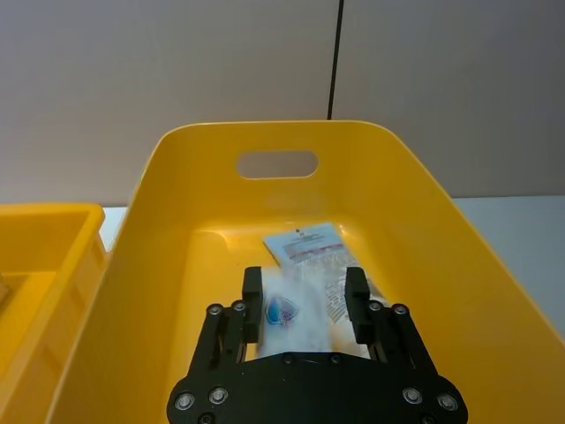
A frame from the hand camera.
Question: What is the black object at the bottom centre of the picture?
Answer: A two-fingered gripper

Question: Estimate depth: the spot at pixel (228, 91). Report lengths in millimeters. Number only.
Answer: 329

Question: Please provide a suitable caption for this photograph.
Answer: A black gripper is positioned over white printed packets in a yellow bin.

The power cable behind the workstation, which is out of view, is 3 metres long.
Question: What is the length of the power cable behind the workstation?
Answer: The power cable is 3 metres long.

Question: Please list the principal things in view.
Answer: Yellow bins, white printed packets, black gripper, pale wall

